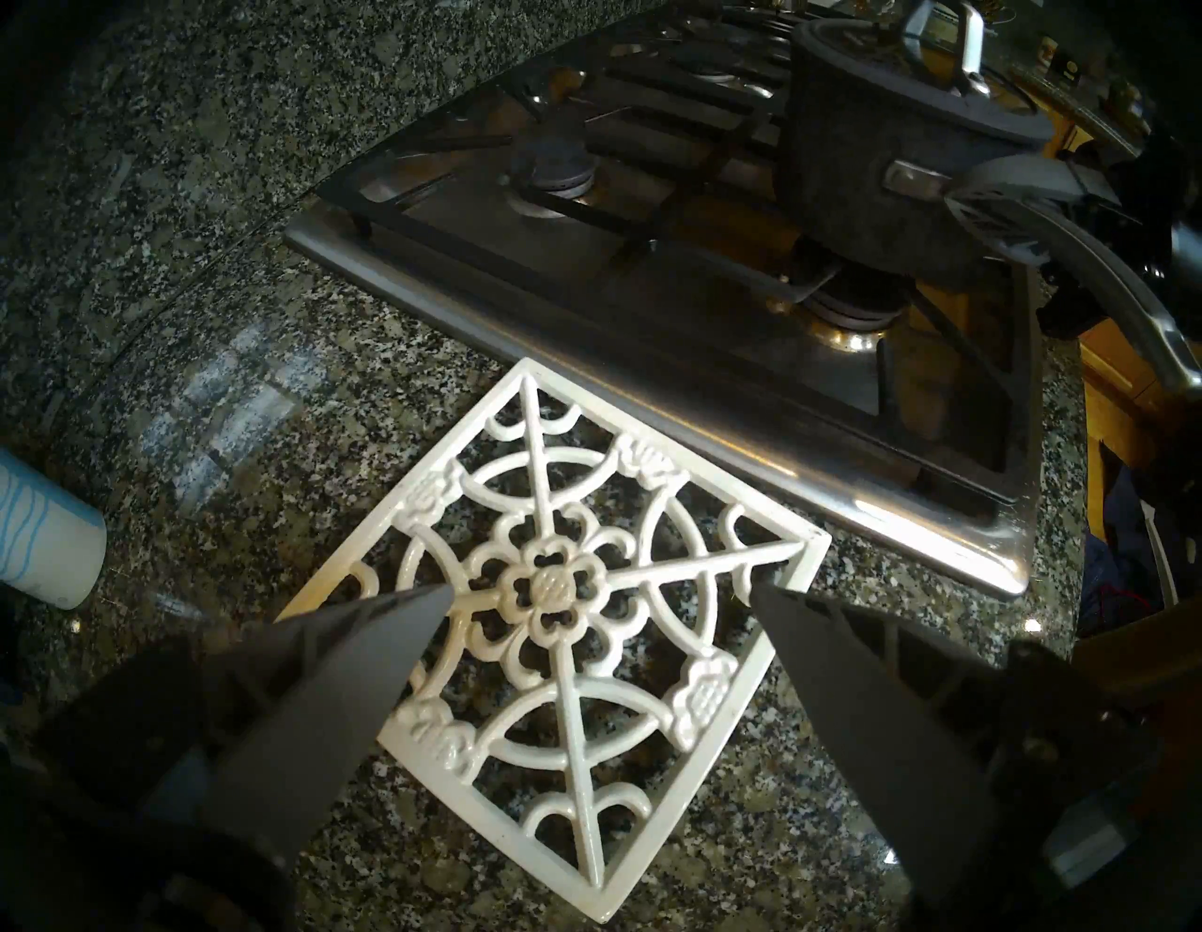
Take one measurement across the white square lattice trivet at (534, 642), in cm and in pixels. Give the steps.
Physical size ≈ 17.1 cm
Opposite edges: (429, 789), (678, 444)
Apparent size = √((678 - 429)² + (789 - 444)²) = 425 px
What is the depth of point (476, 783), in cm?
15.8
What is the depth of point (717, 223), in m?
0.286
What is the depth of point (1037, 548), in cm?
20.6
